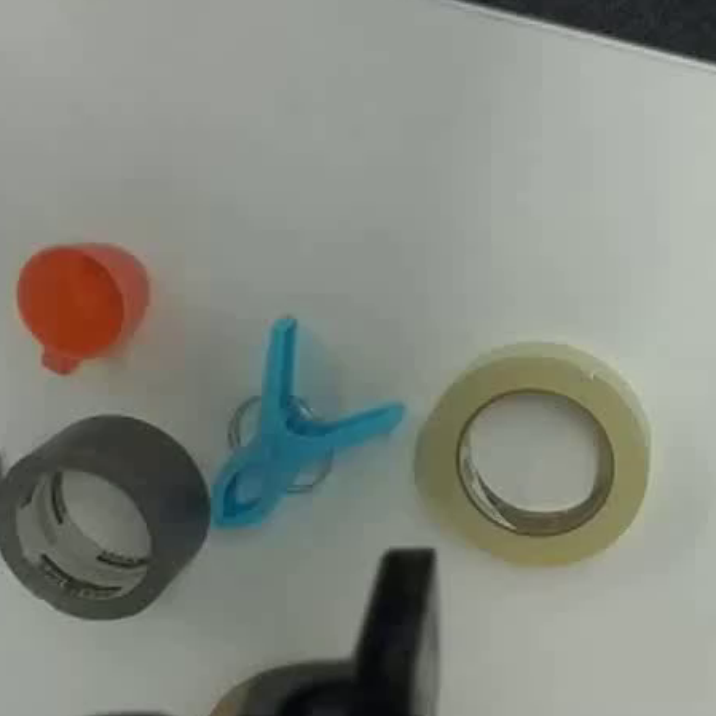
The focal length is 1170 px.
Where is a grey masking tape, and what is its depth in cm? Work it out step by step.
Position in the image: (102, 582)
Edge pixels: (2, 555), (204, 481)
Span in the image = √((204 − 2)² + (555 − 481)²) = 215 px
True span ≈ 11.4 cm
Depth = focal length × true span / span in the image = 1170 × 11.4 / 215 = 62.0 cm
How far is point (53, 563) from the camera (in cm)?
64.7
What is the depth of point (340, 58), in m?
0.561
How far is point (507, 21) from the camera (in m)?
0.547
